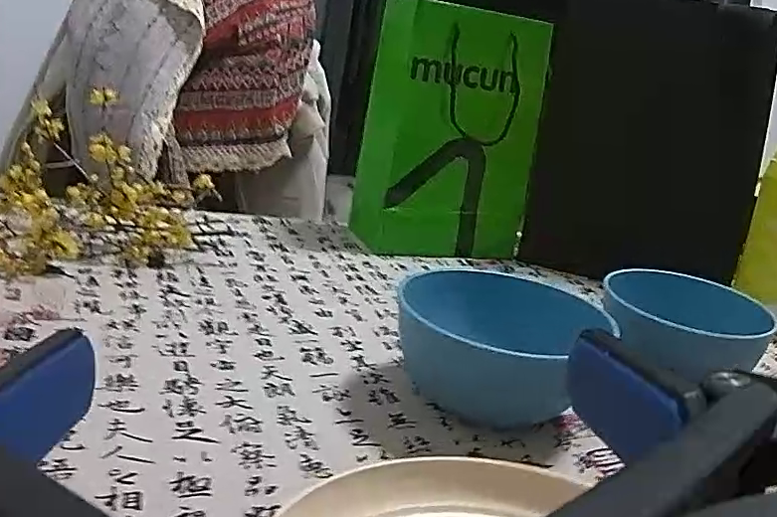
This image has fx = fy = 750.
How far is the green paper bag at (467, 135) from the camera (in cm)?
84.3
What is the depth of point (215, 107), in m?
1.273
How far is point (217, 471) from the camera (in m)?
0.369
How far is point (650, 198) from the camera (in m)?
0.772
